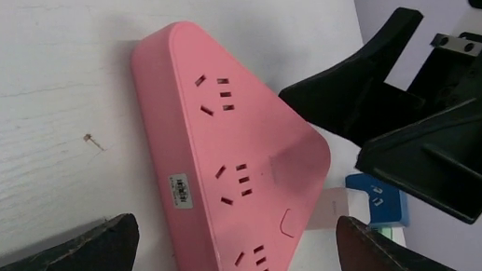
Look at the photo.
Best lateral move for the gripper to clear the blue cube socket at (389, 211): left.
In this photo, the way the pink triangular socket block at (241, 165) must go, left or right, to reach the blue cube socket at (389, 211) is right.
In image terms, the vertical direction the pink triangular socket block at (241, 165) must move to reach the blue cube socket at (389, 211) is down.
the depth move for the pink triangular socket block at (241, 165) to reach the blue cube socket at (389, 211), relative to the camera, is farther
